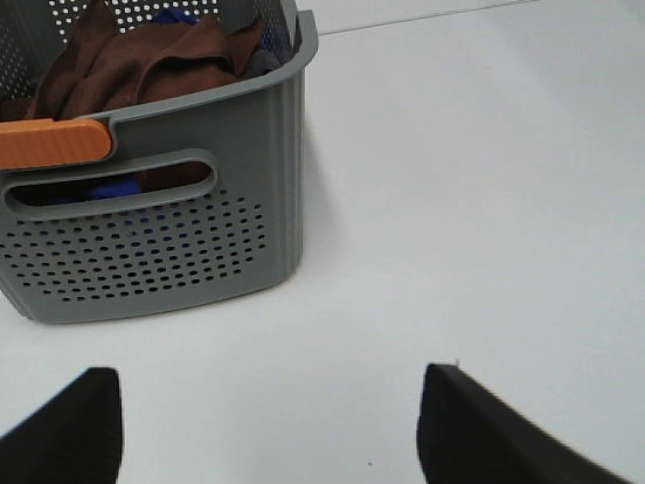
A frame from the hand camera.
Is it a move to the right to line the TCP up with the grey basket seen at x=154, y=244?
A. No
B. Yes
A. No

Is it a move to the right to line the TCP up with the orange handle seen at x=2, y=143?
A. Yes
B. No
B. No

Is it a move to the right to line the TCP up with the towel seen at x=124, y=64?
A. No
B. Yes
A. No

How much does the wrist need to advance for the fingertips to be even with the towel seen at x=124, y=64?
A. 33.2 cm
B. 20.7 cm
A. 33.2 cm

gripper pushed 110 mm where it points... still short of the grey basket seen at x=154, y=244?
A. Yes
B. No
A. Yes

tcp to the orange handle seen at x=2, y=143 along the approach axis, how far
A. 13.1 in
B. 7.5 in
B. 7.5 in

